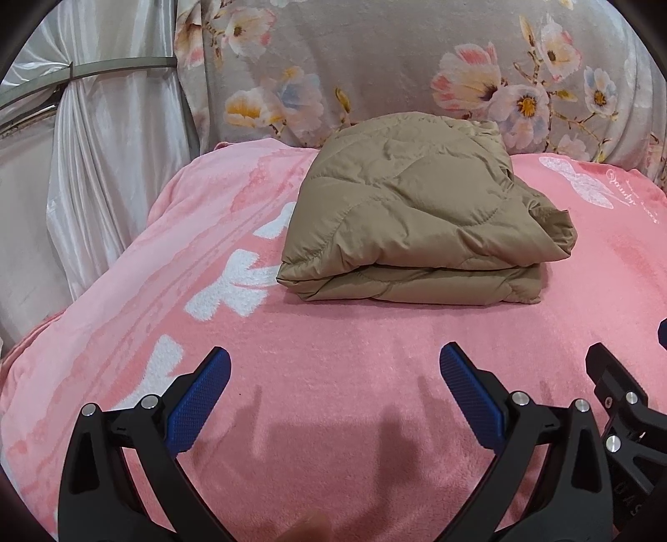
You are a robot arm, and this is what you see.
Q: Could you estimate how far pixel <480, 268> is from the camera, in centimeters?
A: 16.4 cm
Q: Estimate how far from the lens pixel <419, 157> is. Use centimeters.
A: 21.0 cm
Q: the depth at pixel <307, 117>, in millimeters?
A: 589 mm
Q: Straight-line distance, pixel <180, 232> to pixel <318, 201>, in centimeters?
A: 35.1 cm
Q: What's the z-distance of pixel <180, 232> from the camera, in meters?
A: 0.422 m
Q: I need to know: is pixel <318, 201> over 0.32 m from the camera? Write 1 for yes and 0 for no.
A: 0
